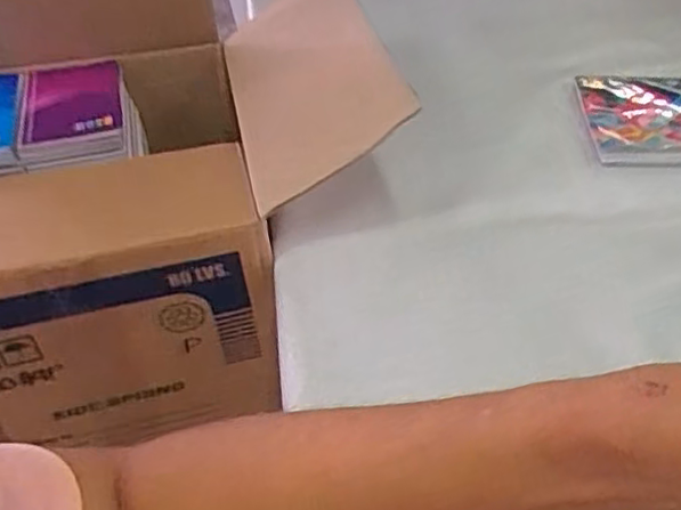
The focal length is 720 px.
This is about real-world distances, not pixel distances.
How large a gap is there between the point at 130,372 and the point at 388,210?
23.6cm

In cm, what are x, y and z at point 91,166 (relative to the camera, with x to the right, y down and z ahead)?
(-20.0, -7.3, 61.2)

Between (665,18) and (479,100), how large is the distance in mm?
311

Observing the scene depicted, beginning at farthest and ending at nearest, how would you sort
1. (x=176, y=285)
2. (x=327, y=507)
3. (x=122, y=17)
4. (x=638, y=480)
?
1. (x=122, y=17)
2. (x=176, y=285)
3. (x=327, y=507)
4. (x=638, y=480)

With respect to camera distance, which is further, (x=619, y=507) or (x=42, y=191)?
(x=42, y=191)

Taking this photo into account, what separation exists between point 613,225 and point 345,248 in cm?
21.7

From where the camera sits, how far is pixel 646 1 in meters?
0.86

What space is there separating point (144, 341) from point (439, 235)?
241 millimetres

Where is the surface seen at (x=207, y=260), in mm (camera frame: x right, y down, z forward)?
(-93, 4, 524)

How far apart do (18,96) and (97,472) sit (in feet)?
1.53

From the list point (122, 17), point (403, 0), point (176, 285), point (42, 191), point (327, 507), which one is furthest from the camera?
point (403, 0)

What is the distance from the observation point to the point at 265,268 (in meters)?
0.54

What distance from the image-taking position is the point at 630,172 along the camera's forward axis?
601mm

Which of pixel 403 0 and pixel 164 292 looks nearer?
pixel 164 292

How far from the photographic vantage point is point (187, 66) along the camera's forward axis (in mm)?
712

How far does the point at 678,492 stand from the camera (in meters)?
0.16

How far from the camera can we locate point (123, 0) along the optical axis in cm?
66.1

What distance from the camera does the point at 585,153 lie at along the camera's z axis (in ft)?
2.02

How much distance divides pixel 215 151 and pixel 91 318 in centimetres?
16.7

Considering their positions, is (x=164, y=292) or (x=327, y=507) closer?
(x=327, y=507)

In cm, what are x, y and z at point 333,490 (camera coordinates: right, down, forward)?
(-0.2, 7.3, 22.7)

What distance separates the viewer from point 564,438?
0.18 m

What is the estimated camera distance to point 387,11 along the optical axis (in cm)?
87.9
